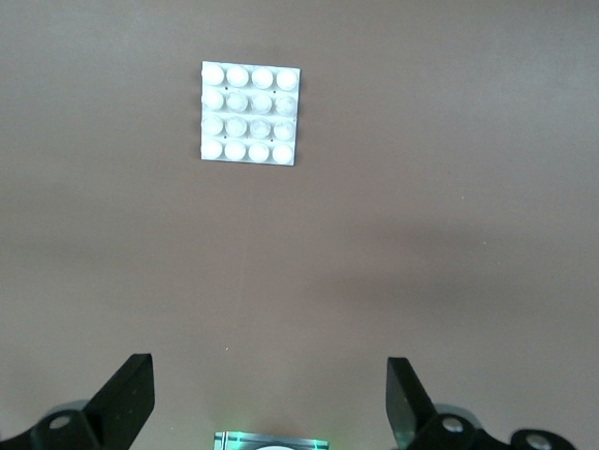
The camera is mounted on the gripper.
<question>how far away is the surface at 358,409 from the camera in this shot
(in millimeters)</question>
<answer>roughly 669 millimeters</answer>
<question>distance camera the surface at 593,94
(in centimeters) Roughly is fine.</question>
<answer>roughly 54 centimeters</answer>
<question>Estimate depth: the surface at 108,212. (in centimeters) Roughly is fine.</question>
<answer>roughly 57 centimeters</answer>
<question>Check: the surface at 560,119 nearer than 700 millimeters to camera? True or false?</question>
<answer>true</answer>
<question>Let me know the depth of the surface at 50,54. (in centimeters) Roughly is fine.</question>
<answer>roughly 51 centimeters</answer>
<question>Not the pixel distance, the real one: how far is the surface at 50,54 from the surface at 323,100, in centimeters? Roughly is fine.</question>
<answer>roughly 36 centimeters</answer>
